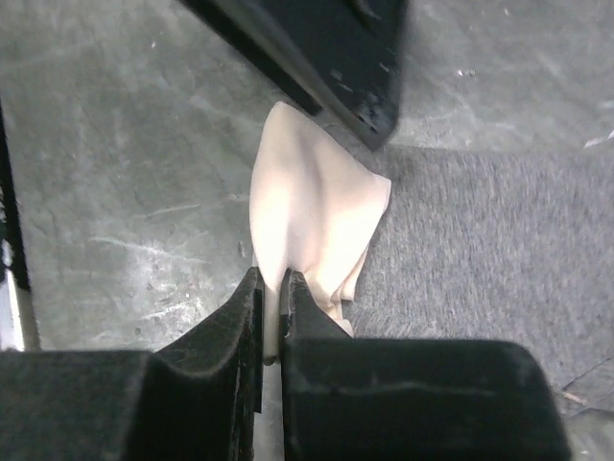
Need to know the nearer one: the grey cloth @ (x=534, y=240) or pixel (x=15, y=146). grey cloth @ (x=534, y=240)
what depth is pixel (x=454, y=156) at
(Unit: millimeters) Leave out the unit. 171
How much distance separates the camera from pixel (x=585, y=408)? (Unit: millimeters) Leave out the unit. 143
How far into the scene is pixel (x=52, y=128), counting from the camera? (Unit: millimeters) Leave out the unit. 194
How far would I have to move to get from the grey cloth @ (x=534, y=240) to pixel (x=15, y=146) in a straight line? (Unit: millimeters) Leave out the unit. 232
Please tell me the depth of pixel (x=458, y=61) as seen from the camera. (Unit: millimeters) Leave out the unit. 183
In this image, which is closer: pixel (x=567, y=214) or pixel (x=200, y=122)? pixel (x=567, y=214)
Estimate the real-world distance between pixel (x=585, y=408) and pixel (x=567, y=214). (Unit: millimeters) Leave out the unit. 69
